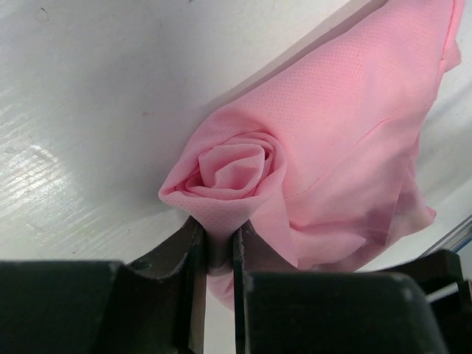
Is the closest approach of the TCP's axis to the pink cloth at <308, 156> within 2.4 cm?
No.
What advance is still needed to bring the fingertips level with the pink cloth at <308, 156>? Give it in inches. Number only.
1.3
